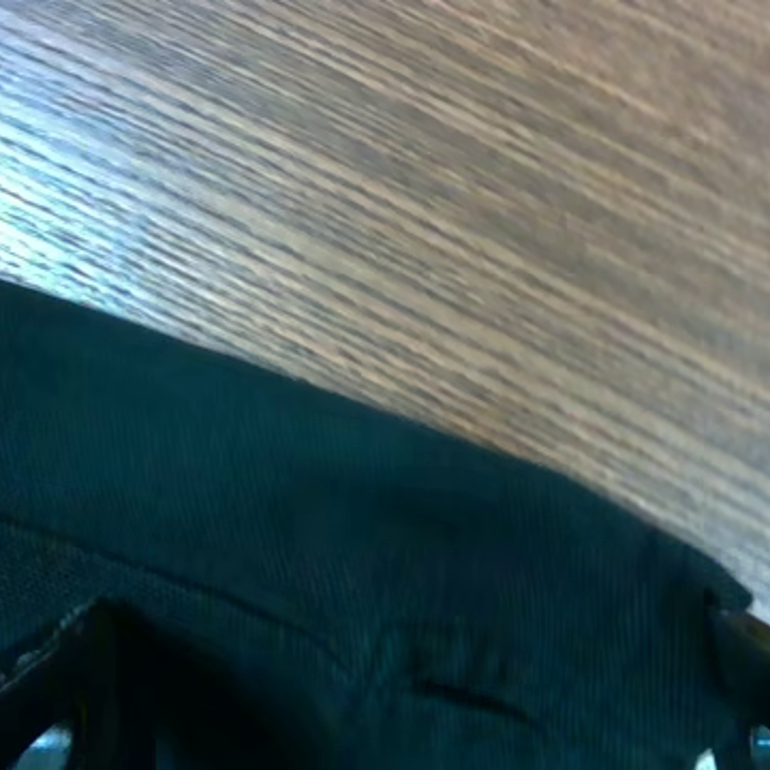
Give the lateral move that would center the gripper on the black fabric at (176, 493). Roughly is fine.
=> Left 36 mm
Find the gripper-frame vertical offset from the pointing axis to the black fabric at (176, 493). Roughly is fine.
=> Up 15 mm
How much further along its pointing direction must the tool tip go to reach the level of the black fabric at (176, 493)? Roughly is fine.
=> 13 mm
